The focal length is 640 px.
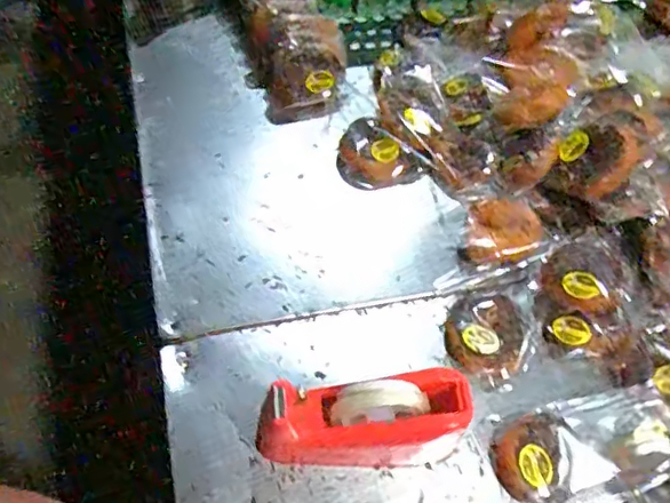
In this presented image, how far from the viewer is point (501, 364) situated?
2.377ft

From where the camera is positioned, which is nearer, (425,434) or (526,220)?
(425,434)

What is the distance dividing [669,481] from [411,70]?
0.62 meters

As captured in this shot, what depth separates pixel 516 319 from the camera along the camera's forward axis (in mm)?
752

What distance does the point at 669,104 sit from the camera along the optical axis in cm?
81.6

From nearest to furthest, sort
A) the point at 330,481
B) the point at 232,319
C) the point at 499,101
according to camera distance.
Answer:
the point at 330,481
the point at 232,319
the point at 499,101

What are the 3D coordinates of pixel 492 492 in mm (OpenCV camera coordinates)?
(165, 253, 669)

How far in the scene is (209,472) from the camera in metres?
0.66

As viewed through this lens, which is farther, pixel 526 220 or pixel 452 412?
pixel 526 220

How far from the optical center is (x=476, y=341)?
72.1cm

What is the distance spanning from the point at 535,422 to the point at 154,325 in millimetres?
439

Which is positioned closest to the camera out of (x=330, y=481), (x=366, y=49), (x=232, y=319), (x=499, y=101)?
(x=330, y=481)

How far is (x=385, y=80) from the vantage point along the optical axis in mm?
915

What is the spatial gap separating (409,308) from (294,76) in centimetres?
38.6

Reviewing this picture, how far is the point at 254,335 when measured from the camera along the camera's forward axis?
74.3 centimetres

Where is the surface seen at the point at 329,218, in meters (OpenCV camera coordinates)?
(-0.007, -0.042, 0.829)

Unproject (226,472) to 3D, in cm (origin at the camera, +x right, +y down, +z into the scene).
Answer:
(-11.2, 22.8, 65.7)

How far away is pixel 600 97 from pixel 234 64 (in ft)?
1.70

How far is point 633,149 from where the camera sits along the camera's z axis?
79.4cm

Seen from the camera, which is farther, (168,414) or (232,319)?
(232,319)

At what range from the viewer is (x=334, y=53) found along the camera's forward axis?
90.3 cm

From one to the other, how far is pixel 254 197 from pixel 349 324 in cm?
21.8

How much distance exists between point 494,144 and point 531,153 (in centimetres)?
5.0
